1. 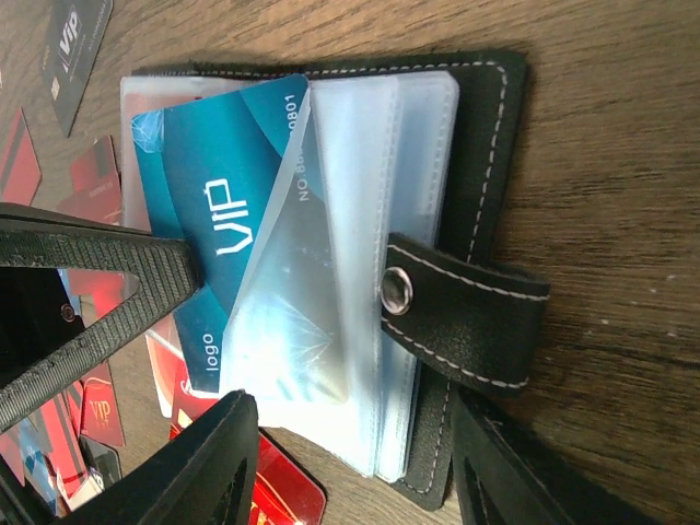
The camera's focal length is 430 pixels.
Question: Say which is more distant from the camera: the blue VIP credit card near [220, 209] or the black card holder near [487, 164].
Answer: The blue VIP credit card

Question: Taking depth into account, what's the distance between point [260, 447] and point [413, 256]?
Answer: Roughly 10.0 cm

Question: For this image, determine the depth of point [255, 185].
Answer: Roughly 11.3 cm

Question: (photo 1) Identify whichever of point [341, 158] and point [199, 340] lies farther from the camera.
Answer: Point [199, 340]

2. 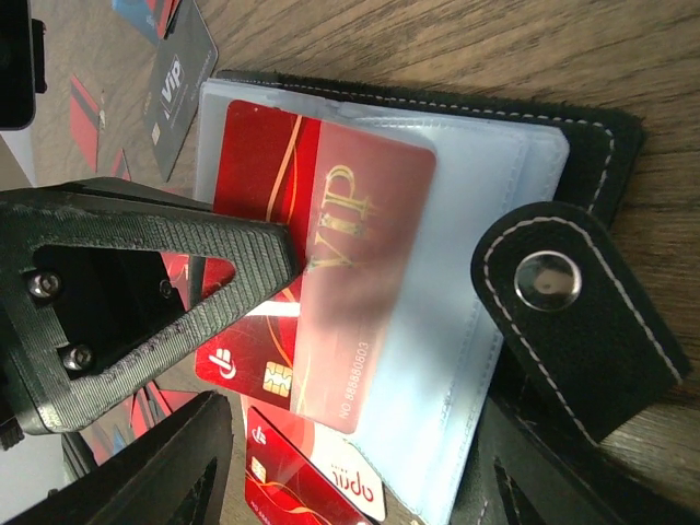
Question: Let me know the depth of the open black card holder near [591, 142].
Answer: Roughly 7.4 cm

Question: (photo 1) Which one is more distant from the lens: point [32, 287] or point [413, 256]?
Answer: Point [32, 287]

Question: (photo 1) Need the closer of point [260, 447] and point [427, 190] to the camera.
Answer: Point [427, 190]

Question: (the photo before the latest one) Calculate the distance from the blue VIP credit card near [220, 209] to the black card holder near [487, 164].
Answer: Roughly 7.1 cm

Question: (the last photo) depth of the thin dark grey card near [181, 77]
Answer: Roughly 20.5 cm

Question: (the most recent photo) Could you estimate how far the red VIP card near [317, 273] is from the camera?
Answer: Roughly 11.3 cm

